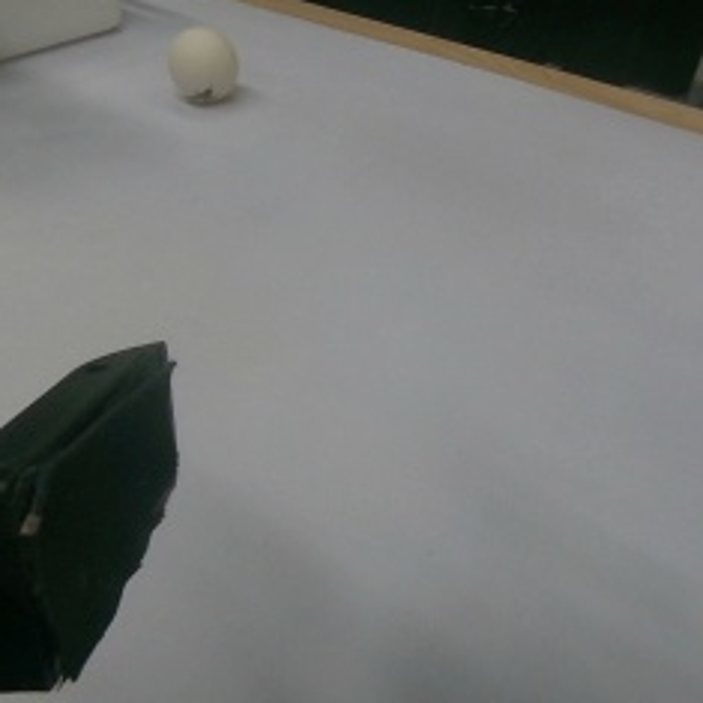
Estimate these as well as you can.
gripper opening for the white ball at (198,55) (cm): 3.8
